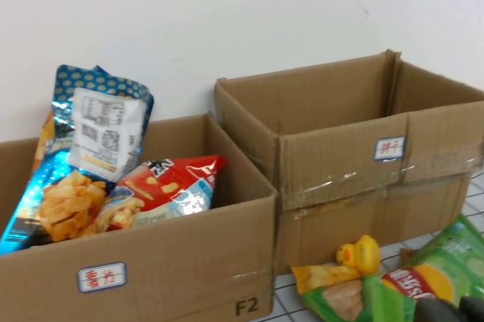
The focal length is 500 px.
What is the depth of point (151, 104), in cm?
57.6
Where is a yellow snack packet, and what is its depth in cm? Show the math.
Position in the image: (310, 277)
Opposite edges: (295, 281), (348, 266)
Span in pixels = √((348 − 295)² + (281 − 266)²) = 55 px
Actual span ≈ 6.4 cm
Depth = focal length × actual span / span in pixels = 500 × 6.4 / 55 = 58.2 cm
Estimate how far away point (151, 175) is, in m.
0.539
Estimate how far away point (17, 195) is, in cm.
57.1
